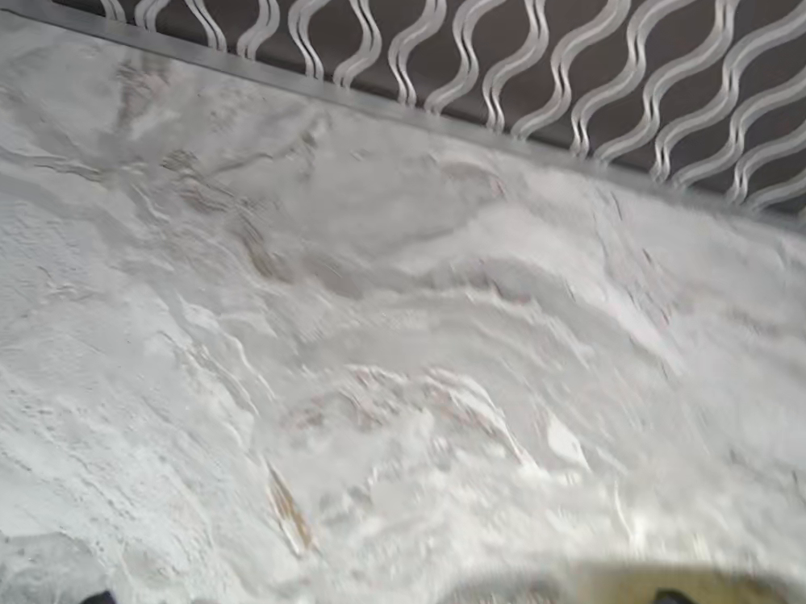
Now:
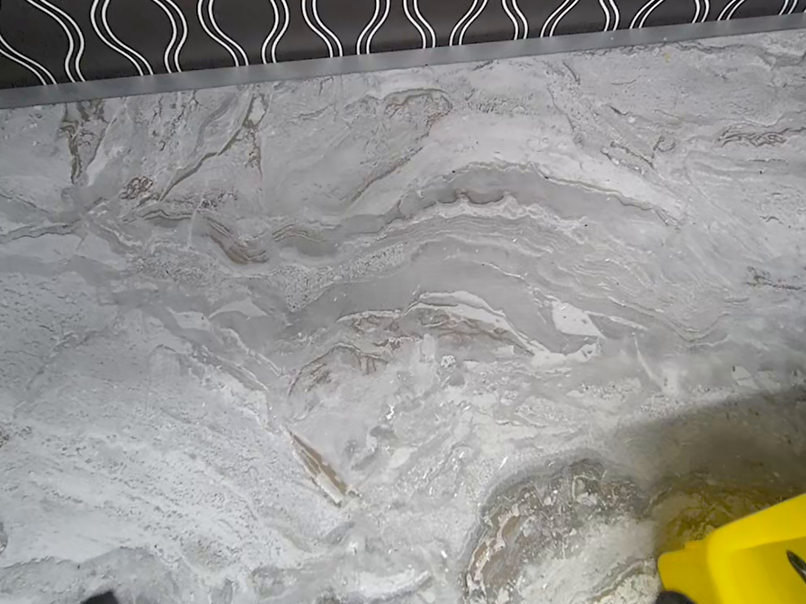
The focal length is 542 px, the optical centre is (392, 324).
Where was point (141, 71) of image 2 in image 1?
[213, 44]
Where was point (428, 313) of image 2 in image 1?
[433, 389]
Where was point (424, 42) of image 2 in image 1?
[491, 124]
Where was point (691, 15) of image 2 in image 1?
[728, 193]
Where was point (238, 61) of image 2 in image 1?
[311, 72]
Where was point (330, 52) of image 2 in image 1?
[401, 98]
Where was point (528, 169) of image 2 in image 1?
[557, 282]
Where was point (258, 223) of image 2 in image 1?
[292, 241]
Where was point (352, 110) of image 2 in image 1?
[410, 163]
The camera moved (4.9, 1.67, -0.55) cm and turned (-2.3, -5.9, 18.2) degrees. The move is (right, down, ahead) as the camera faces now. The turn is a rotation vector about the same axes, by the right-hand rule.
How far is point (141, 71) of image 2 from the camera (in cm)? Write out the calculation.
Match in image 1: (213, 44)
Lens distortion: small, but non-square pixels can throw off triangulation
Depth by eye: about 46.9 cm
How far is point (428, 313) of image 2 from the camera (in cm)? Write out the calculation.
Match in image 1: (433, 389)
Lens distortion: small
Corrected for the turn = (433, 389) rotated by (2.3, 5.9, -18.2) degrees = (504, 343)
Disparity in x = 504 - 428 = 76 px
Pixels from centre = 504 - 392 = 112 px
Depth = (focal length * move right - pixels from centre * move ahead) / disparity = (542 * 4.9 - 112 * (-0.55)) / 76 = (2655.8 - (-61.6)) / 76 = 2717.4 / 76 = 35.8 cm
